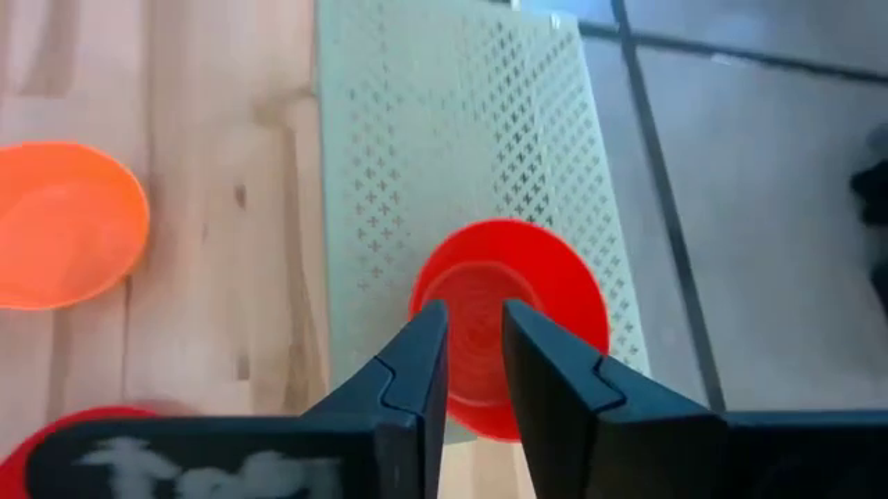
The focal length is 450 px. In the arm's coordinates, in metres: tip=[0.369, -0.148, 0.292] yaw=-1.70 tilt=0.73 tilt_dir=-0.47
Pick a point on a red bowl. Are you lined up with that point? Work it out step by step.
Red bowl: pixel (476, 308)
Going straight down, the gripper lands at: (351, 377)
Offset right in the image ≈ 0.060 m
Offset up in the image ≈ 0.037 m
Image right, in the arm's axes = (cos(yaw), sin(yaw)) = (cos(-1.70), sin(-1.70)) = (-0.129, -0.992)
Image up, in the arm's axes = (-sin(yaw), cos(yaw)) = (0.992, -0.129)
Move = offset right * image right + offset up * image up = 0.060 * (-0.129, -0.992) + 0.037 * (0.992, -0.129) = (0.029, -0.064) m
New position = tip + move = (0.369, -0.148) + (0.029, -0.064) = (0.398, -0.212) m
Distance to move = sqrt(0.029^2 + (-0.064)^2) = 0.070 m
Lined up (within 0.02 m)? 0.070 >= 0.02, so no
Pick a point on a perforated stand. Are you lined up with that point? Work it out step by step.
Perforated stand: pixel (458, 153)
Going straight down, the gripper lands at: (351, 377)
Offset right in the image ≈ 0.050 m
Offset up in the image ≈ 0.147 m
Image right, in the arm's axes = (cos(yaw), sin(yaw)) = (cos(-1.70), sin(-1.70)) = (-0.129, -0.992)
Image up, in the arm's axes = (-sin(yaw), cos(yaw)) = (0.992, -0.129)
Move = offset right * image right + offset up * image up = 0.050 * (-0.129, -0.992) + 0.147 * (0.992, -0.129) = (0.139, -0.069) m
New position = tip + move = (0.369, -0.148) + (0.139, -0.069) = (0.508, -0.217) m
Distance to move = sqrt(0.139^2 + (-0.069)^2) = 0.155 m
Lined up (within 0.02 m)? 0.155 >= 0.02, so no
